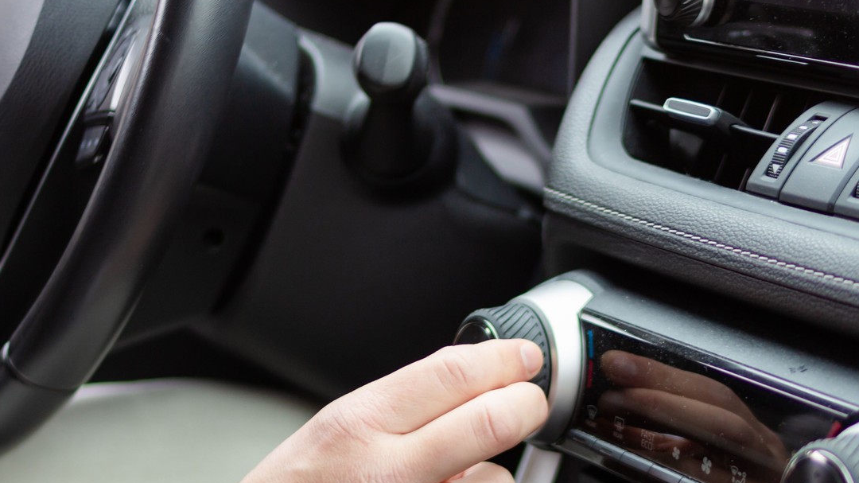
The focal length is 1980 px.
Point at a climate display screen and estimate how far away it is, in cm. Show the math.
Pixel: (697, 414)
Opposite edges: (588, 371), (832, 434)
Size in pixels = √((832 − 588)² + (434 − 371)²) = 252 px
True size ≈ 10.0 cm
Distance from the camera = focal length × true size / size in pixels = 1980 × 10.0 / 252 = 78.6 cm
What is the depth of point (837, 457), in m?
0.68
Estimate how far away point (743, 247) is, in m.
0.77
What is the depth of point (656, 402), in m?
0.80
